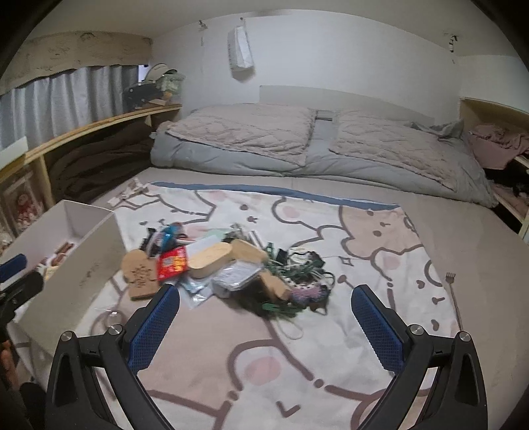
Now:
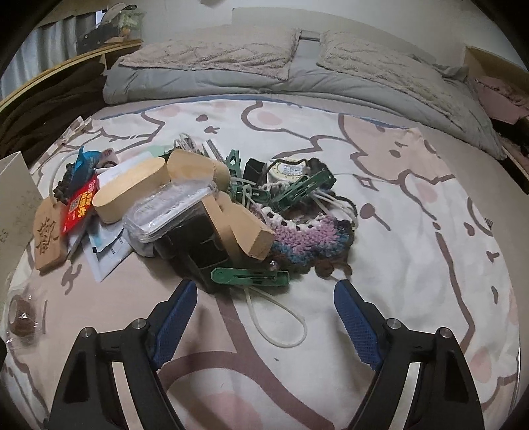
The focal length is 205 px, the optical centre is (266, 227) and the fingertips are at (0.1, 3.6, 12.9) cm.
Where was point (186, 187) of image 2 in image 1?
[248, 265]
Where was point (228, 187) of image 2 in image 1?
[268, 265]
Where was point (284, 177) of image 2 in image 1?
[297, 260]
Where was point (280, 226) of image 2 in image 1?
[293, 287]
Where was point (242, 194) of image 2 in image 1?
[276, 271]
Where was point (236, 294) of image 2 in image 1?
[271, 316]
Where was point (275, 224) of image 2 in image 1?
[291, 286]
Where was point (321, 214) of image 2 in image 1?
[314, 281]
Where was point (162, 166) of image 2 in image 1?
[230, 250]
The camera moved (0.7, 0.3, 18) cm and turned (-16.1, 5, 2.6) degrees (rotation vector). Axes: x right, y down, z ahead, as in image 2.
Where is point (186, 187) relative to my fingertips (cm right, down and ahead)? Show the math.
Same point in image 1: (248, 265)
Lens distortion: too large to triangulate
Estimated depth ≈ 15.6 cm
Right of the camera ≈ -6.5 cm
Down from the camera ≈ -3.3 cm
From the fingertips = (right, down, depth) - fingertips = (-6.5, -3.3, 15.6) - (0.1, 3.6, 12.9) = (-6.6, -6.9, 2.7) cm
If I closed now, would that point be between the fingertips? no
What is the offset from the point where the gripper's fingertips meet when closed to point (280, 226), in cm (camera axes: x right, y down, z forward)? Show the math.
Same point in image 1: (293, 287)
Lens distortion: small
Without the rotation = (293, 287) rotated by (16.1, -5, -2.6) degrees = (275, 227)
Shift in x = 275 - 280 = -5 px, too small to triangulate
Estimated depth ≈ 14.7 cm
Right of the camera = (x - centre x) × depth / focal length = (280 - 266) × 14.7 / 205 = 1.0 cm
Down from the camera = (y - centre y) × depth / focal length = (226 - 227) × 14.7 / 205 = -0.1 cm
From the fingertips = (right, down, depth) - fingertips = (1.0, -0.1, 14.7) - (0.1, 3.6, 12.9) = (0.9, -3.7, 1.8) cm
If I closed now, would that point be between the fingertips? no
